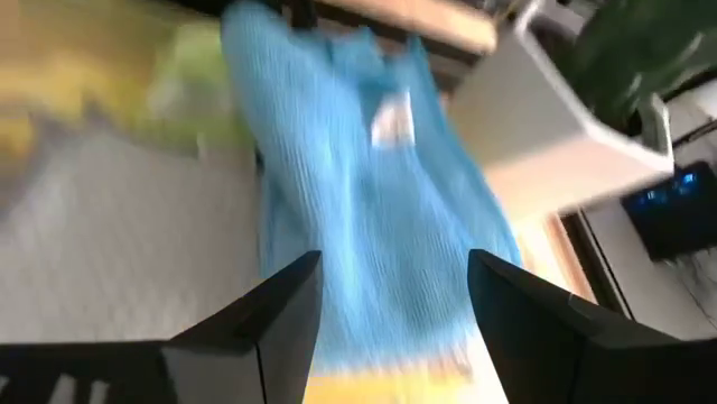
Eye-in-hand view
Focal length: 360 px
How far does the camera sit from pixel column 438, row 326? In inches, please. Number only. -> 5.7
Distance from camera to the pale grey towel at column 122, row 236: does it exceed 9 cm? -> Yes.
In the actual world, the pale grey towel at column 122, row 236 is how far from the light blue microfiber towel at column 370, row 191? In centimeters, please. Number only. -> 9.2
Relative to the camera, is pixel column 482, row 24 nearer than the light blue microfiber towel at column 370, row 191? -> No.
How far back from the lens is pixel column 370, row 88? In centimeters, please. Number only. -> 17.9
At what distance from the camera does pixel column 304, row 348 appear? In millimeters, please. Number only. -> 85
